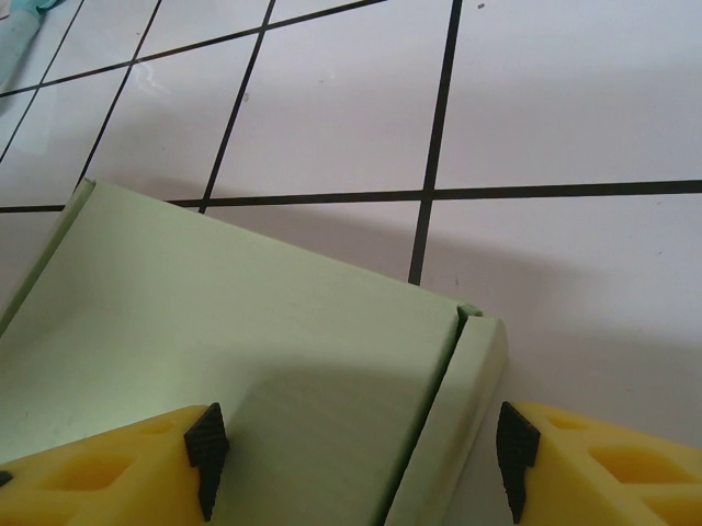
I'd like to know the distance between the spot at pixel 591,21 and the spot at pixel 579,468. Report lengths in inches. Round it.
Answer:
Somewhere around 6 inches.
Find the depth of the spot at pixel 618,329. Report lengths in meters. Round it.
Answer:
It's about 0.11 meters away.
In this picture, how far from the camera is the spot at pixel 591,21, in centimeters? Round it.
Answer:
I'd estimate 14 centimeters.
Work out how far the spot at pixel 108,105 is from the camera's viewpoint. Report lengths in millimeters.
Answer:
The depth is 256 millimeters.
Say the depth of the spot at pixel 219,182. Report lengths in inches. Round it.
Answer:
7 inches.
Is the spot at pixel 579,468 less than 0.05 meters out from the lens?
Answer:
Nope
